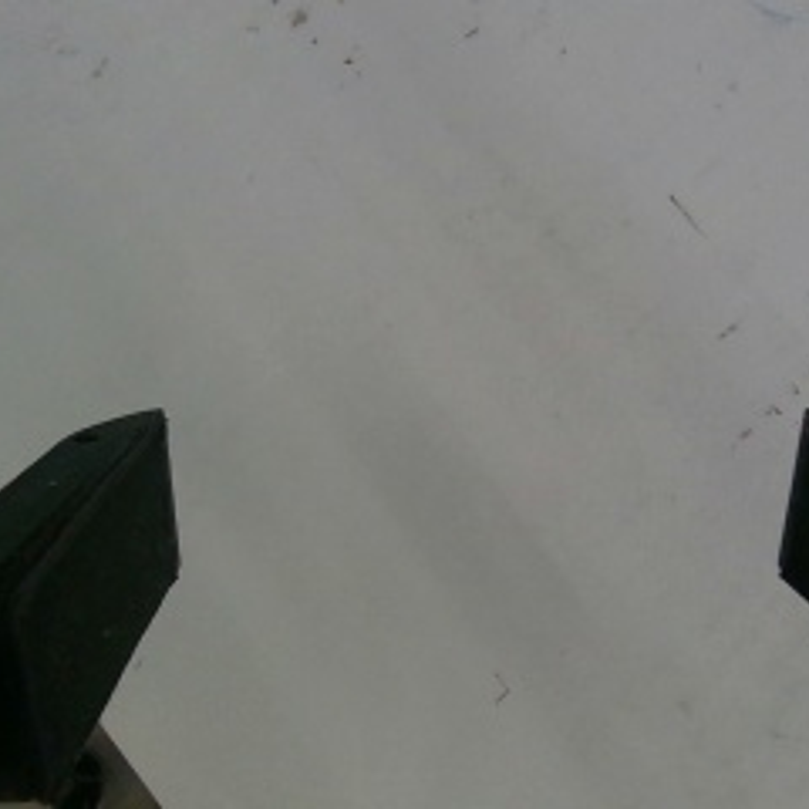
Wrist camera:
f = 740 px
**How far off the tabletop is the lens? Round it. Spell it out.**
Nine inches.

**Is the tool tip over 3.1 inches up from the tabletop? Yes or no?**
Yes.

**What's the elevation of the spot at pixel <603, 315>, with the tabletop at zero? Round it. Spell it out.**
Zero inches.

